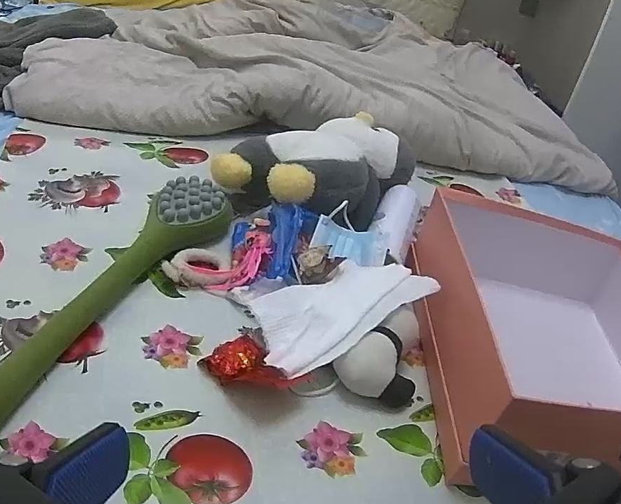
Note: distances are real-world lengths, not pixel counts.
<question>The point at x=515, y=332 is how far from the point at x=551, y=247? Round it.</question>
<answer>0.14 metres</answer>
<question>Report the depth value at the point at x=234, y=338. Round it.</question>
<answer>0.52 metres</answer>
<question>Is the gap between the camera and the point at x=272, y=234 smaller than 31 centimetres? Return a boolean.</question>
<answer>false</answer>
